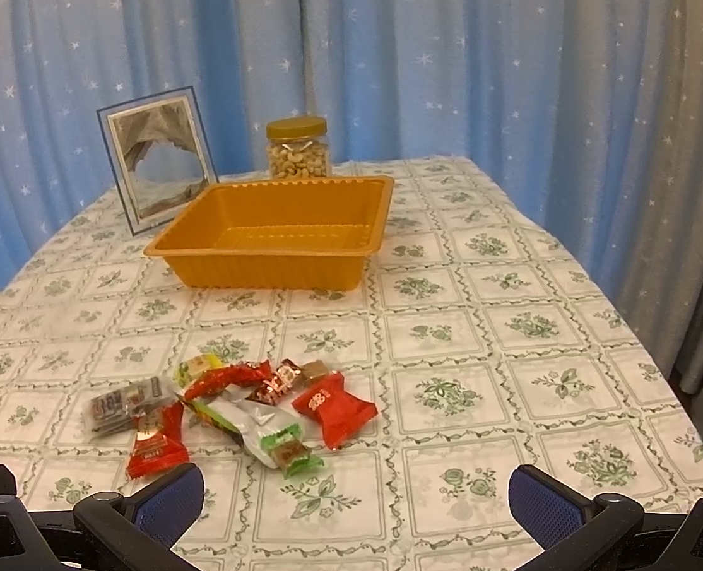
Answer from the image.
[request] In this picture, how far from the camera is the point at <70, 287> (m)? Format: JSON
[reply] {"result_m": 0.597}
[request] Report the point-to-point distance between the point at <92, 40> and the point at <522, 233>. In m, please. Format: JSON
[reply] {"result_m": 0.968}
[request] How far back from the lens is the point at <687, 454> (m)? Format: JSON
[reply] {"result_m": 0.279}
[request] Length of the straight line joining the point at <657, 406> and the point at <687, 454> (m)? Format: JSON
[reply] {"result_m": 0.055}
[request] Estimate the camera's range to the point at <657, 406>. In m, please. Format: JSON
[reply] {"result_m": 0.327}
